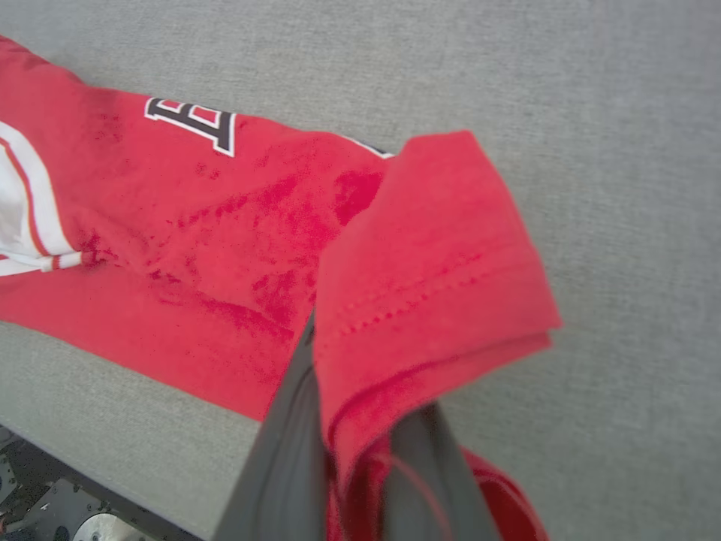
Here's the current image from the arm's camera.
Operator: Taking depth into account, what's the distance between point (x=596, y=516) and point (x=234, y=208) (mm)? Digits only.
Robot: 201
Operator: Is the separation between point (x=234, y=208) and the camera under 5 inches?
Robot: No.
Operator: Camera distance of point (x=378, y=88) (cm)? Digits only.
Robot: 18.5
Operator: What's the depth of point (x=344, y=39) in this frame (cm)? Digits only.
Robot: 19.6
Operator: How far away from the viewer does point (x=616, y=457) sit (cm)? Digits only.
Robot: 13.9
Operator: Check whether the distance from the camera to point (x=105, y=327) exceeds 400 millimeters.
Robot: No.
